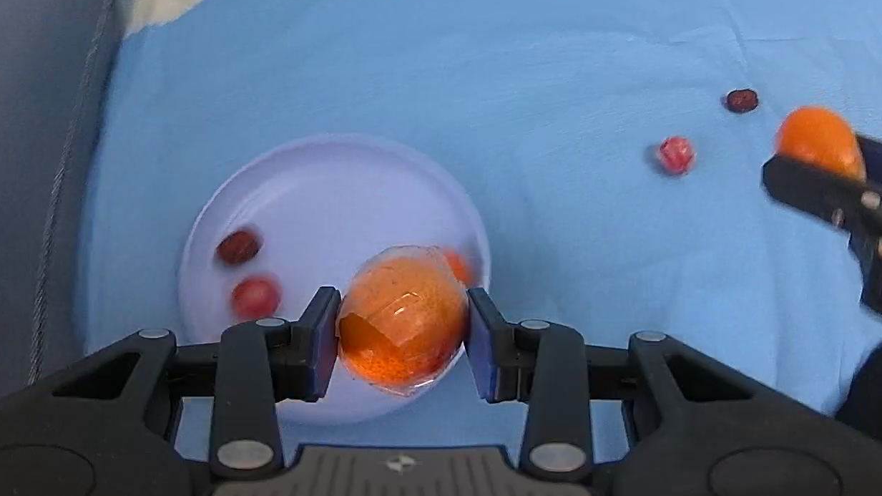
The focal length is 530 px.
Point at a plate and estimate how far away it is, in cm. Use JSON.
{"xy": [326, 201], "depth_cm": 37.7}
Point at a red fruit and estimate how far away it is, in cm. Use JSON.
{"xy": [255, 298], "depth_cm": 31.7}
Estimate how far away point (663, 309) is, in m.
0.334
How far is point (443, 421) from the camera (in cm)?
29.6
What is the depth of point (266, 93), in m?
0.447
